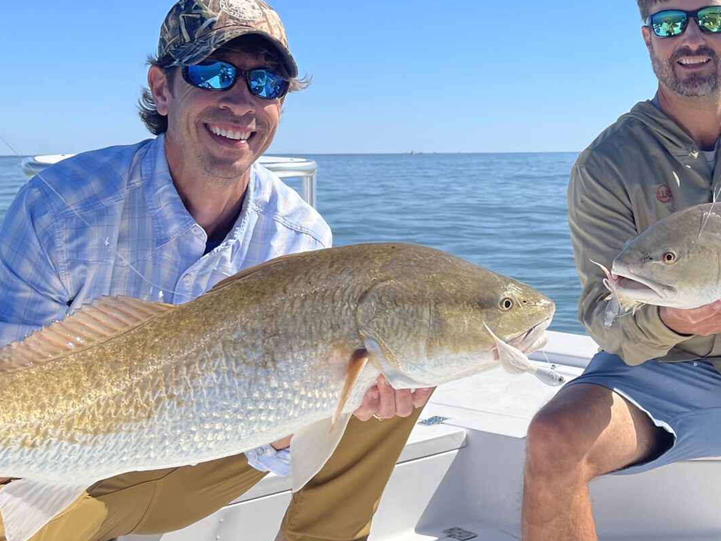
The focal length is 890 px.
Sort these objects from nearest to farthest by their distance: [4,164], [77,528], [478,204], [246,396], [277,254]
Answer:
[246,396] < [77,528] < [277,254] < [478,204] < [4,164]

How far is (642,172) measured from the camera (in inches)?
122

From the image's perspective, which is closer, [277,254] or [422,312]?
[422,312]

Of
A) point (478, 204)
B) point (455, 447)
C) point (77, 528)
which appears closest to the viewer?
point (77, 528)

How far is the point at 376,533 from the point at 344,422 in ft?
4.93

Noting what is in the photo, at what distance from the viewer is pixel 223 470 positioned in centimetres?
271

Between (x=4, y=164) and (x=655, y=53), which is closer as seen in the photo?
(x=655, y=53)

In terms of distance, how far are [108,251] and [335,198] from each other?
74.1ft

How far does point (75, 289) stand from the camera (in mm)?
2669

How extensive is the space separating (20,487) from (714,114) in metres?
2.53

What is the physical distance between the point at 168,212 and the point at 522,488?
148cm

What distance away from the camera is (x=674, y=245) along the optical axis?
2.41 m

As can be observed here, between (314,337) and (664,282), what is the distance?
1016 millimetres

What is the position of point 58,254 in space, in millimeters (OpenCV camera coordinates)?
(-848, -44, 2652)

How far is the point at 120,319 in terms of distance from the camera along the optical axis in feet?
6.79

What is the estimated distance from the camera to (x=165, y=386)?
195 centimetres

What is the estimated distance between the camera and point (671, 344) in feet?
8.79

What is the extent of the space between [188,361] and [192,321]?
0.31ft

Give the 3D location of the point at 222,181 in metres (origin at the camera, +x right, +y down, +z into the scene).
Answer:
(-0.40, -0.27, 2.71)

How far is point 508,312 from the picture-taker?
1.98 m

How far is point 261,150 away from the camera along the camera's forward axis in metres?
2.77

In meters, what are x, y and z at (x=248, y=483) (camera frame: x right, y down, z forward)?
(-0.34, 0.67, 2.85)

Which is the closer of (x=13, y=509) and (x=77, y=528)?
(x=13, y=509)
